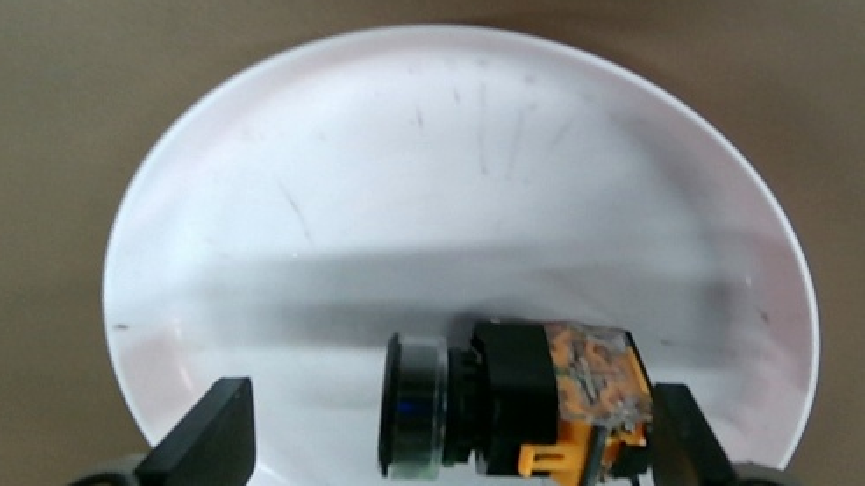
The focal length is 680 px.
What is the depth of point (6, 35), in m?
0.17
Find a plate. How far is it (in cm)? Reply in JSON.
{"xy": [413, 179], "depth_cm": 17.5}
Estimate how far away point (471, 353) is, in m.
0.17
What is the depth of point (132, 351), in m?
0.18
